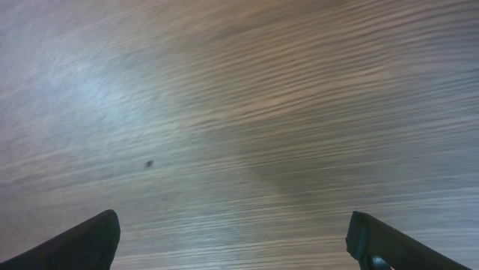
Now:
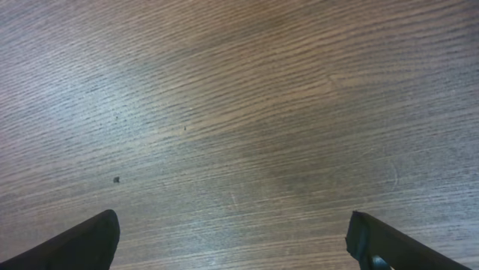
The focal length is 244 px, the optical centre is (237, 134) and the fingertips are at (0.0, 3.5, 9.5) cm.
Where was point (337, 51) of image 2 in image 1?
[406, 34]
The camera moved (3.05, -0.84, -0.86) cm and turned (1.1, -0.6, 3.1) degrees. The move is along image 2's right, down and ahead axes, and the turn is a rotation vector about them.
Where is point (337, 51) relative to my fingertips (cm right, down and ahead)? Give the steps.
In image 1: (406, 34)
Lens distortion: small
Corrected for the turn = (406, 34) rotated by (-1.1, 0.6, -3.1) degrees = (403, 30)
Parallax in x = 403 - 337 = 66 px
Pixels from centre = 403 - 237 = 166 px
Depth = (focal length * move right - pixels from centre * move ahead) / parallax = (244 * 3.05 - 166 * (-0.86)) / 66 = (744.2 - (-142.76)) / 66 = 886.96 / 66 = 13.4 cm
Right of the camera = (x - centre x) * depth / focal length = (337 - 237) * 13.4 / 244 = 5.5 cm
Down from the camera = (y - centre y) * depth / focal length = (51 - 134) * 13.4 / 244 = -4.6 cm
From the fingertips = (right, down, depth) - fingertips = (5.5, -4.6, 13.4) - (0.0, 3.5, 9.5) = (5.5, -8.1, 3.9) cm
Between the fingers? no
